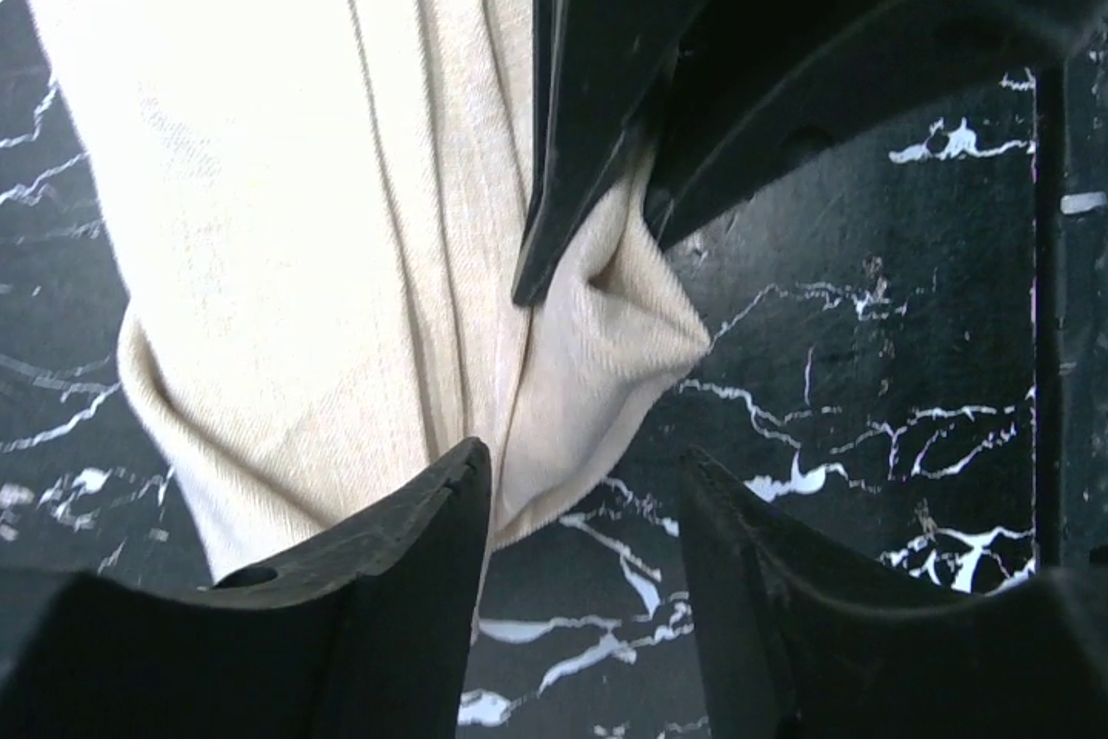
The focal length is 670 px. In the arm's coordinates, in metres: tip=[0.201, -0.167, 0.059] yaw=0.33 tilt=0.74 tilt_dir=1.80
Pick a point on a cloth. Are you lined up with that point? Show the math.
Cloth: at (307, 127)
Spot straight below the gripper: (580, 454)
Offset right in the image ≈ -0.066 m
Offset up in the image ≈ 0.078 m
Image right, in the arm's axes = (cos(yaw), sin(yaw)) = (cos(0.33), sin(0.33)) = (0.946, 0.324)
Image up, in the arm's axes = (-sin(yaw), cos(yaw)) = (-0.324, 0.946)
Move = offset right · image right + offset up · image up = -0.066 · (0.946, 0.324) + 0.078 · (-0.324, 0.946) = (-0.088, 0.052) m
Target = tip + move = (0.201, -0.167) + (-0.088, 0.052) = (0.113, -0.115) m
Length of the move = √((-0.088)² + 0.052²) = 0.102 m
Lined up (within 0.02 m)? 0.102 ≥ 0.02, so no
